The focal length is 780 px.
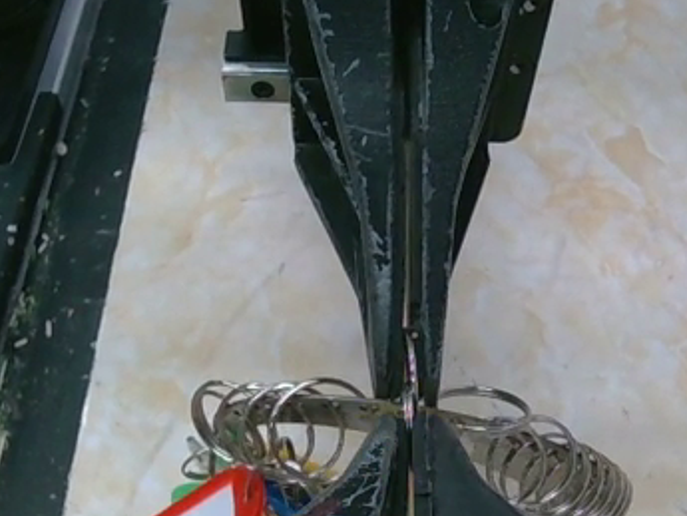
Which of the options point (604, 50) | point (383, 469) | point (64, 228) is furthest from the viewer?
point (604, 50)

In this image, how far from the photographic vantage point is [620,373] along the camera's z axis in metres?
0.32

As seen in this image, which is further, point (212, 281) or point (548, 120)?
point (548, 120)

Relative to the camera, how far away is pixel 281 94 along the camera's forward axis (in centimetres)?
21.1

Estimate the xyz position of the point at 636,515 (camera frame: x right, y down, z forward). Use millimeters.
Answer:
(110, 97, 278)

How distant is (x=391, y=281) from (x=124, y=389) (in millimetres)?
183

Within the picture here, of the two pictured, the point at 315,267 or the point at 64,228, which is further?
the point at 64,228

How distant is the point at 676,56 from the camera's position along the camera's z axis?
441 millimetres

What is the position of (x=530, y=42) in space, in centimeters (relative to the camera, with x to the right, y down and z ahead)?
(4.4, -5.1, 18.5)

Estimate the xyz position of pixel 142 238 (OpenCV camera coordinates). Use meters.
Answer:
(-0.085, -0.008, 0.349)

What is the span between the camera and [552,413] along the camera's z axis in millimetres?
303

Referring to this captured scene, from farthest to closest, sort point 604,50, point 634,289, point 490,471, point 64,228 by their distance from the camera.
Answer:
point 604,50 → point 64,228 → point 634,289 → point 490,471

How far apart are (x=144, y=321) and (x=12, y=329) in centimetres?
5.8

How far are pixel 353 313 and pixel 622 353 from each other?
11.6 centimetres

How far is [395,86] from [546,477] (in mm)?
93

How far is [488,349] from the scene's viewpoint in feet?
1.05

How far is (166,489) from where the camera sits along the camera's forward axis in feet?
0.93

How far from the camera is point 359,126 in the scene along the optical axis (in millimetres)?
152

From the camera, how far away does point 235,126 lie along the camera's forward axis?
39.2 cm

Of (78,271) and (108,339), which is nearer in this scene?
(108,339)

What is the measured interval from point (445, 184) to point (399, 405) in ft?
0.15

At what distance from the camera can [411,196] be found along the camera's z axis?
0.16m

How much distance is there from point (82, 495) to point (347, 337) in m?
0.11
